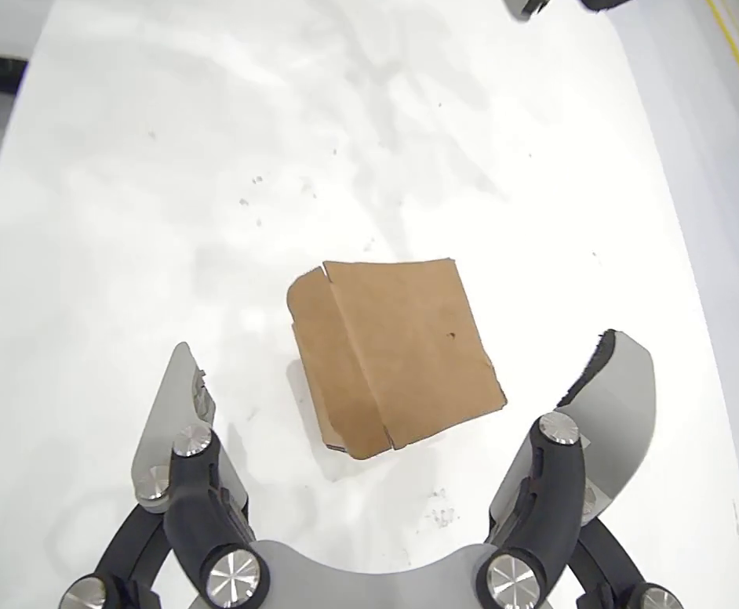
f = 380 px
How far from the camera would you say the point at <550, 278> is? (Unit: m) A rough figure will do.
0.32 meters

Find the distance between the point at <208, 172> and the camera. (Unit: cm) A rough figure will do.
27 centimeters

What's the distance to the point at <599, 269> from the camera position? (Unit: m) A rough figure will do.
0.34 meters

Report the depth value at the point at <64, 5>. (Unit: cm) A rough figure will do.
29 centimeters

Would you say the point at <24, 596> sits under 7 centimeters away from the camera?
no

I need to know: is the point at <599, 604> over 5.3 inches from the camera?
no

